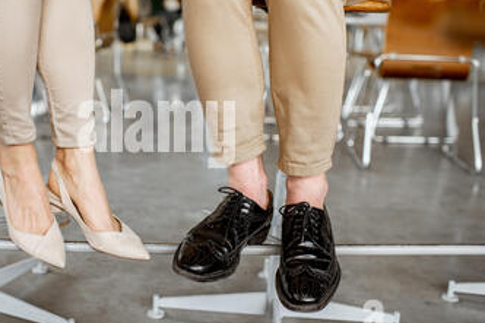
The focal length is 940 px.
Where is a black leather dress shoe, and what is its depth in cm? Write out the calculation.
Position in the image: (307, 259)
Edges: (306, 203), (308, 310)
Span in pixels = √((308 - 306)² + (310 - 203)²) = 107 px
Physical span ≈ 16.8 cm
Distance from the camera = focal length · physical span / span in pixels = 940 · 16.8 / 107 = 147.6 cm
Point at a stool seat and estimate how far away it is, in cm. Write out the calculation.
Position in the image: (348, 9)
Edges: (253, 2), (389, 8)
Span in pixels = √((389 - 253)² + (8 - 2)²) = 136 px
Physical span ≈ 23.1 cm
Distance from the camera = focal length · physical span / span in pixels = 940 · 23.1 / 136 = 159.7 cm
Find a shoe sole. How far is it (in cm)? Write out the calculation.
Position in the image: (230, 271)
Edges: (180, 275), (268, 236)
Span in pixels = √((268 - 180)² + (275 - 236)²) = 96 px
Physical span ≈ 16.4 cm
Distance from the camera = focal length · physical span / span in pixels = 940 · 16.4 / 96 = 160.6 cm
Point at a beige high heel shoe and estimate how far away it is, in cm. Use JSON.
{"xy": [29, 240], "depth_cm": 152.9}
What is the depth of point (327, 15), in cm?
149.4
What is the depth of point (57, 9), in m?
1.53
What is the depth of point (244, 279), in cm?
195.6
